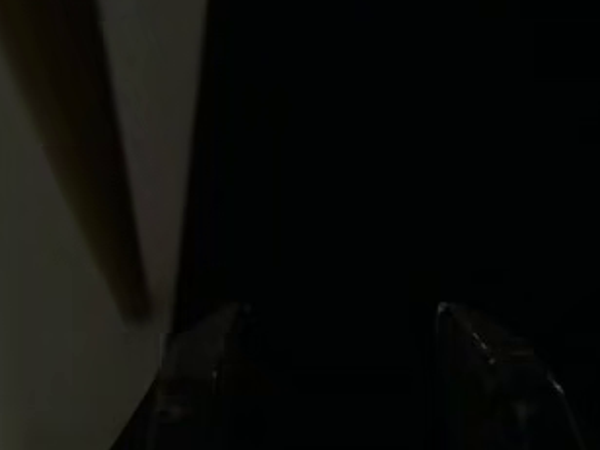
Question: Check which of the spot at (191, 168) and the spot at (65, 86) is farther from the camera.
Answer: the spot at (191, 168)

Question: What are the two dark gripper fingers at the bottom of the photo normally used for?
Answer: grasping and holding objects

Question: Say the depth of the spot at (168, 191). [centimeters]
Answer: 76.2 centimetres

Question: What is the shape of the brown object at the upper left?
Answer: long and tapered

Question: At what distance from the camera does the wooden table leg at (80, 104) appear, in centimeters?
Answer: 40.4 centimetres

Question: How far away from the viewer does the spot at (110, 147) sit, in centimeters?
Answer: 45.3 centimetres

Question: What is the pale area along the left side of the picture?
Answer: It is a plain, pale grey surface, though it is too dim to tell what it belongs to.

